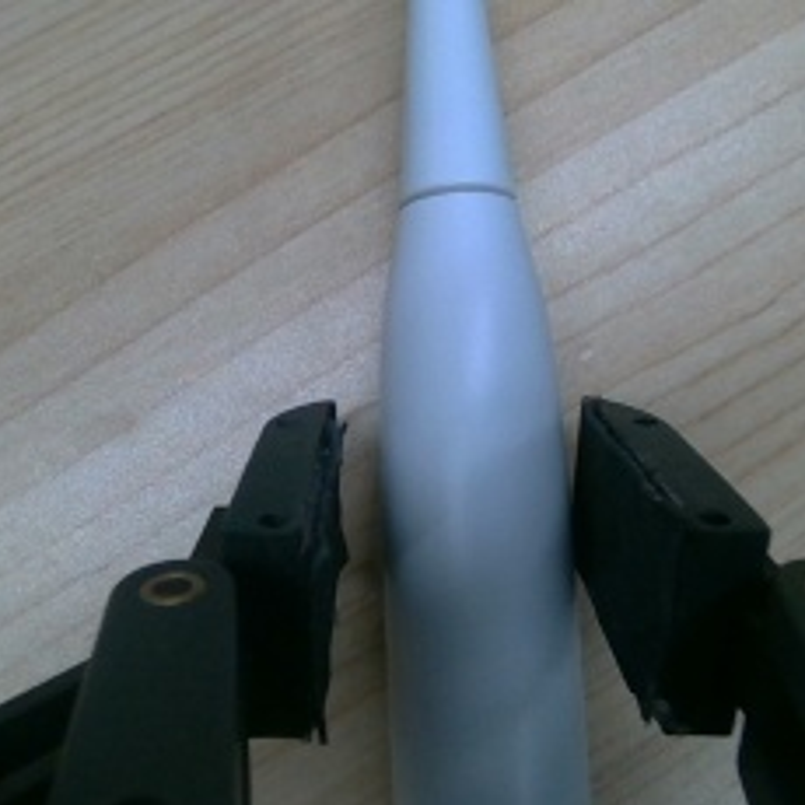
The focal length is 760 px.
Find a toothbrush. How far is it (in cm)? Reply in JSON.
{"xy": [484, 635], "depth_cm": 9.1}
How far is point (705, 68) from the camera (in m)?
0.116
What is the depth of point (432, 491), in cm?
9.4
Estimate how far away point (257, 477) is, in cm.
7.7
